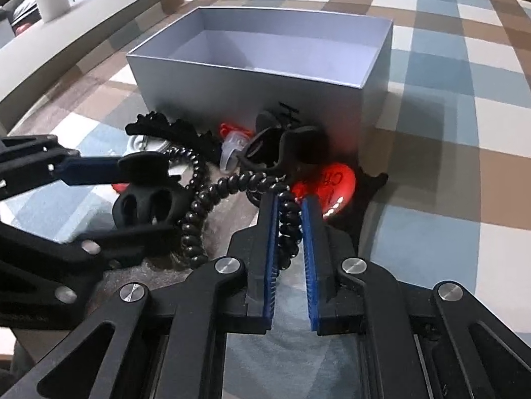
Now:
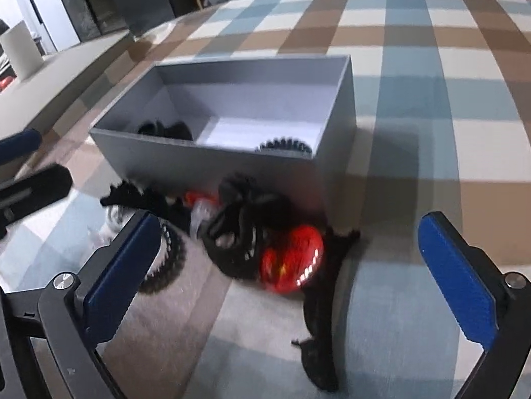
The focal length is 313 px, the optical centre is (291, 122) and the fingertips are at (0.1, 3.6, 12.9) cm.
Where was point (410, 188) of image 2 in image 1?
[435, 147]
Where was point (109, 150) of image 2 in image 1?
[144, 77]
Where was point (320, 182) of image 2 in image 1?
[361, 119]
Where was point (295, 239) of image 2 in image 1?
[327, 174]
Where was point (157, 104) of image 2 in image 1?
[194, 46]
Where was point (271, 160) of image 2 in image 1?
[320, 86]
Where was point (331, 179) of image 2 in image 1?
[367, 122]
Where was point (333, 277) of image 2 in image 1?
[360, 215]
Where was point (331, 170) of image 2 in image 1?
[366, 118]
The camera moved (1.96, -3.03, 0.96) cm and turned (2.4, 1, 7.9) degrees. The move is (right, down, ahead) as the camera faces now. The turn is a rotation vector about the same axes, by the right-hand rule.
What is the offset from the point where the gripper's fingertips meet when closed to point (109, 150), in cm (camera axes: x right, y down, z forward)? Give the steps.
In image 1: (144, 77)
Lens distortion: too large to triangulate
Depth by eye ≈ 20.5 cm
Right of the camera ≈ -13.6 cm
Down from the camera ≈ 2.0 cm
Offset = (right, down, depth) - fingertips = (-13.6, 2.0, 20.5) - (0.1, 3.6, 12.9) = (-13.7, -1.6, 7.6) cm
Between the fingers? no
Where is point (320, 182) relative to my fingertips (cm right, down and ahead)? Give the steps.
In image 1: (361, 119)
Lens distortion: small
Corrected for the turn = (361, 119) rotated by (-2.4, -1, -7.9) degrees = (355, 123)
Parallax in y = 123 - 182 = -59 px
Pixels from centre = 123 - 122 = 1 px
Depth = (focal length × move down - pixels from centre × move ahead) / parallax = (313 × (-3.03) - 1 × 0.96) / (-59) = (-948.39 - 0.96) / (-59) = -949.35 / (-59) = 16.1 cm
Right of the camera = (x - centre x) × depth / focal length = (320 - 291) × 16.1 / 313 = 1.5 cm
Down from the camera = (y - centre y) × depth / focal length = (182 - 122) × 16.1 / 313 = 3.1 cm
Offset = (right, down, depth) - fingertips = (1.5, 3.1, 16.1) - (0.1, 3.6, 12.9) = (1.4, -0.5, 3.2) cm
Between the fingers? no
